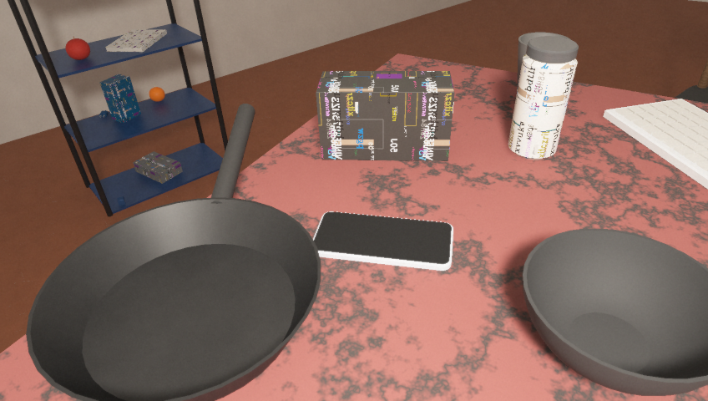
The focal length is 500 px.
The range from the camera to the phone located at [385, 240] is 51.9 centimeters.
Between the bowl located at [621, 310] and the box located at [385, 115], the object deeper in the scene is the box.
Relative to the camera, the pan located at [177, 296] sits at a depth of 46.9 centimeters.
